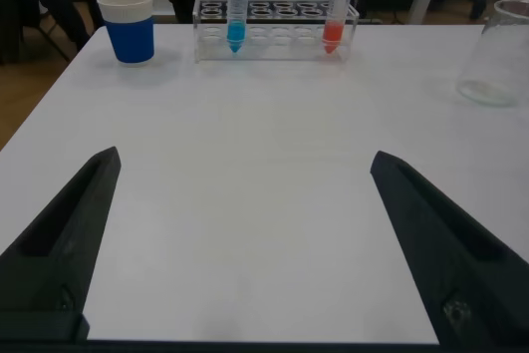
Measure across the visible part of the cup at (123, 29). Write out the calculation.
Actual size ≈ 6.2 cm
Endpoints: (108, 30), (152, 28)
Apparent size = √((152 - 108)² + (30 - 28)²) = 44 px
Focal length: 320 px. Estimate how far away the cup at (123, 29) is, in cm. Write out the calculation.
Depth = focal length · actual size / apparent size = 320 · 6.2 / 44 = 45.1 cm
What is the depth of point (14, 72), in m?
2.029
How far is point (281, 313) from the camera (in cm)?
22.0
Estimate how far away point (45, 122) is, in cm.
38.4
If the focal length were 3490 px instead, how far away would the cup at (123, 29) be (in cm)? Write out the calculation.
Depth = focal length · actual size / apparent size = 3490 · 6.2 / 44 = 491.8 cm
